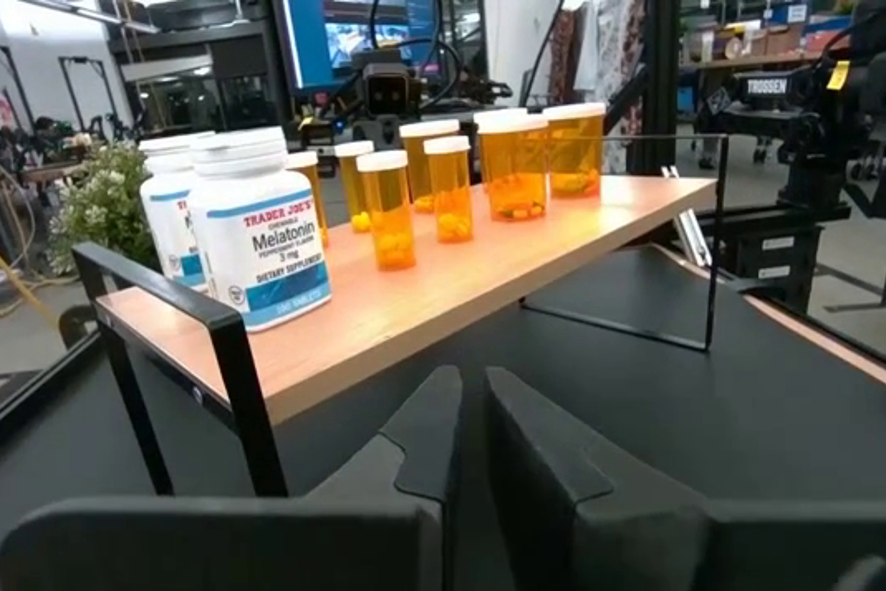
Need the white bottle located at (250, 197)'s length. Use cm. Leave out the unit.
8.2
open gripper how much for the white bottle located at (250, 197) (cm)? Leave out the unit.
5.1
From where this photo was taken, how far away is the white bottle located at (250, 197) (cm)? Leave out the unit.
22.0
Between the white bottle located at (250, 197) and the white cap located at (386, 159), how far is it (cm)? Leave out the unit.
8.3
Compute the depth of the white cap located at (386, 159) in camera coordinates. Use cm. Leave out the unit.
27.7
